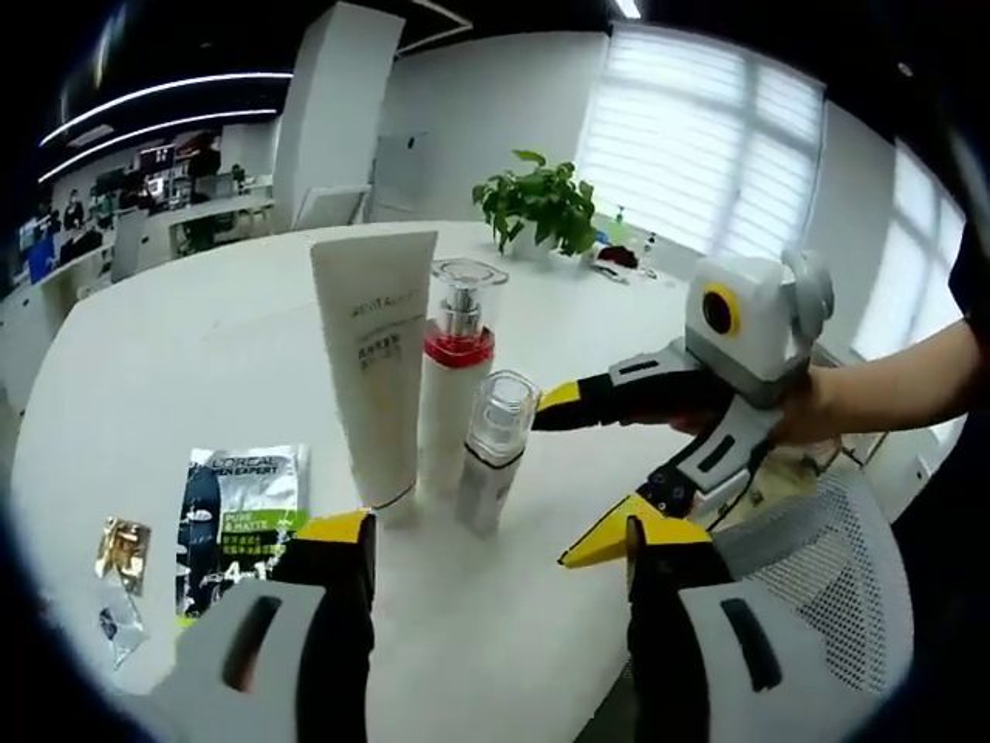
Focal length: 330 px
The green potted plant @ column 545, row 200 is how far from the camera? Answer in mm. Roughly 785 mm from the viewpoint.
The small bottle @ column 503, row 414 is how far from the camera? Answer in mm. Roughly 159 mm from the viewpoint.
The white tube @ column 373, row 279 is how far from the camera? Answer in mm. Roughly 116 mm from the viewpoint.
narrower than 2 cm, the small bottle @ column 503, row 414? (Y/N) N.
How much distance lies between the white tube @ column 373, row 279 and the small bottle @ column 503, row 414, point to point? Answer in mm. Roughly 87 mm in a straight line.
